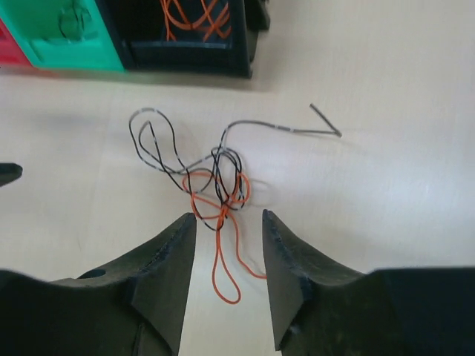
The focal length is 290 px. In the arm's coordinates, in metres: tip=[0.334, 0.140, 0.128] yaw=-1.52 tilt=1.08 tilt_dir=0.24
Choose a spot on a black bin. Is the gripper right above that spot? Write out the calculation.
Black bin: pixel (149, 41)
Spot straight below the gripper: (275, 222)
Gap right in the image ≈ -0.089 m
Gap up in the image ≈ 0.153 m
Image right, in the arm's axes = (cos(yaw), sin(yaw)) = (cos(-1.52), sin(-1.52)) = (0.051, -0.999)
Image up, in the arm's axes = (-sin(yaw), cos(yaw)) = (0.999, 0.051)
Move = gap right * image right + gap up * image up = -0.089 * (0.051, -0.999) + 0.153 * (0.999, 0.051) = (0.148, 0.097) m
New position = tip + move = (0.334, 0.140) + (0.148, 0.097) = (0.482, 0.237) m
Distance to move = sqrt(0.148^2 + 0.097^2) = 0.177 m
Lined up (within 0.02 m)? 0.177 >= 0.02, so no
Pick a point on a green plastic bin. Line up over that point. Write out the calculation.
Green plastic bin: pixel (60, 33)
Spot straight below the gripper: (275, 222)
Gap right in the image ≈ -0.209 m
Gap up in the image ≈ 0.198 m
Image right, in the arm's axes = (cos(yaw), sin(yaw)) = (cos(-1.52), sin(-1.52)) = (0.051, -0.999)
Image up, in the arm's axes = (-sin(yaw), cos(yaw)) = (0.999, 0.051)
Move = gap right * image right + gap up * image up = -0.209 * (0.051, -0.999) + 0.198 * (0.999, 0.051) = (0.187, 0.219) m
New position = tip + move = (0.334, 0.140) + (0.187, 0.219) = (0.521, 0.359) m
Distance to move = sqrt(0.187^2 + 0.219^2) = 0.288 m
Lined up before moving (within 0.02 m)? 0.288 >= 0.02, so no
